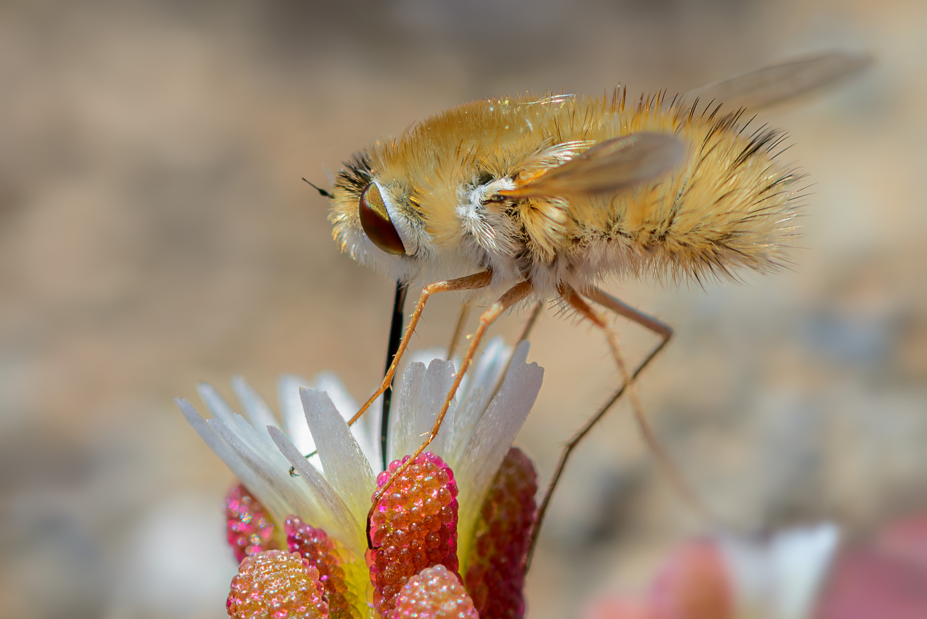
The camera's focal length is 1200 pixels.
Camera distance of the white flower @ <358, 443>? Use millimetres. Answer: ~27 mm.
